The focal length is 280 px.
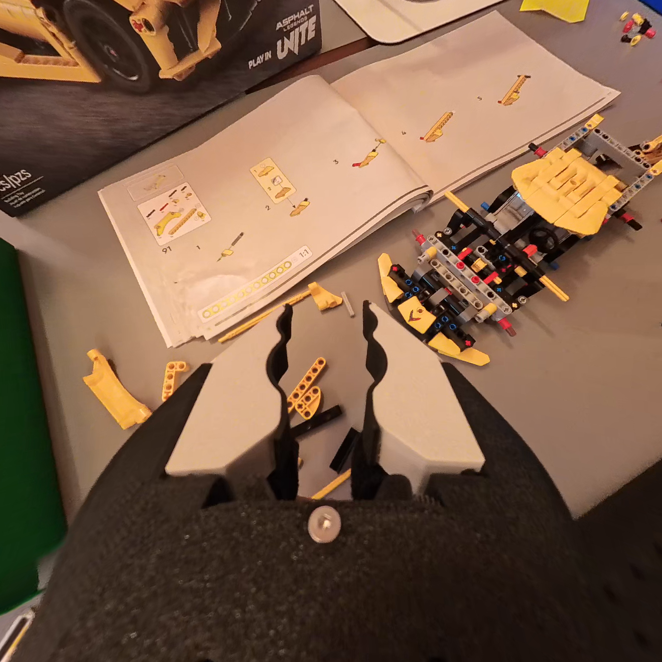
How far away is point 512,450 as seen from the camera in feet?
0.218

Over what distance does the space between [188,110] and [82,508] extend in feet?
1.223

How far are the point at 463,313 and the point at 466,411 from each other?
150 millimetres

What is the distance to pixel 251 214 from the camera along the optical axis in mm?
265

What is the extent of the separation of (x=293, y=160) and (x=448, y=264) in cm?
18.3

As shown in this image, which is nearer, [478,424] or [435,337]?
[478,424]

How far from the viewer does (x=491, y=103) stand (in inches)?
12.07

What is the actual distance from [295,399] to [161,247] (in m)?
0.190

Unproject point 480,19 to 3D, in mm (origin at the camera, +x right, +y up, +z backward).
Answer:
(188, 391, -349)

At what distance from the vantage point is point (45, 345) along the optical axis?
9.21 inches

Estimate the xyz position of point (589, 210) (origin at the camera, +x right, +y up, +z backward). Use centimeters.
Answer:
(17.7, 8.3, -19.0)

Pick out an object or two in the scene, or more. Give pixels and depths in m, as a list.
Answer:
- curved yellow panel (111,390): 0.217 m
- black beam (319,419): 0.207 m
- open instruction booklet (286,186): 0.270 m
- green bin (21,394): 0.203 m

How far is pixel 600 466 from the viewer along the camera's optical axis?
201 millimetres

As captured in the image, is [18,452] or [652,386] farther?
[652,386]

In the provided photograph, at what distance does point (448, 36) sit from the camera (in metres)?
0.341

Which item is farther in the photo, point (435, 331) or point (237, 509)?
point (435, 331)

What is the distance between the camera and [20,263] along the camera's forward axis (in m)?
0.258

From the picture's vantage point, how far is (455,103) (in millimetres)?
306
